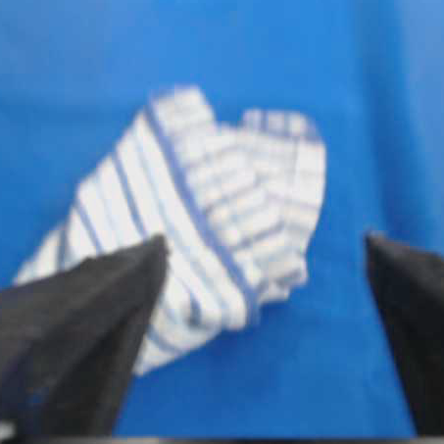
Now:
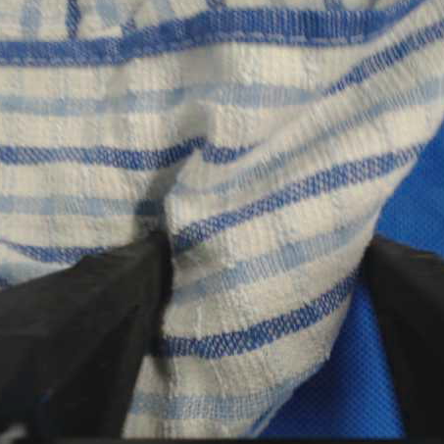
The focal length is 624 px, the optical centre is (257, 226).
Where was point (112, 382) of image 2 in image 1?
on the gripper
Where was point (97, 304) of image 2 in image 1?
on the gripper
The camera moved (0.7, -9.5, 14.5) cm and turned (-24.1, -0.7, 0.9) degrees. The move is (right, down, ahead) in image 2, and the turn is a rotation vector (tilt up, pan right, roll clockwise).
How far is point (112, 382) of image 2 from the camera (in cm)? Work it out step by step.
Same point in image 1: it moves with the camera, so can't triangulate
Depth by eye ≈ 13.0 cm
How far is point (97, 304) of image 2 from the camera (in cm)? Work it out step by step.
Same point in image 1: it moves with the camera, so can't triangulate
Depth by eye ≈ 11.4 cm
